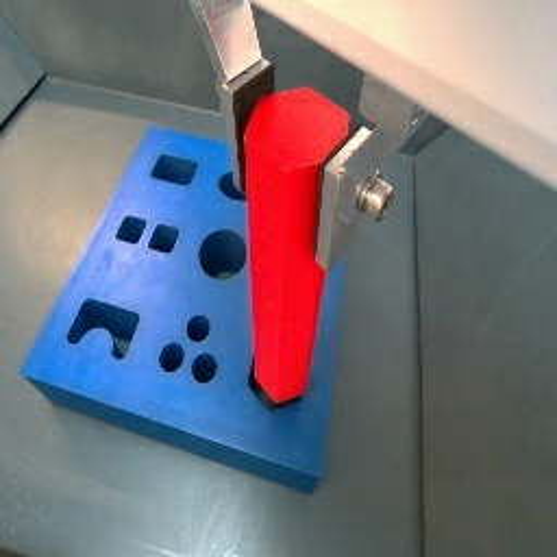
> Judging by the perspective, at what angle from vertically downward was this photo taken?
about 35 deg
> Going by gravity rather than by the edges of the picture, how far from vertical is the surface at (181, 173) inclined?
about 1 deg
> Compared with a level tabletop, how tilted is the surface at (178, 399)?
about 1 deg
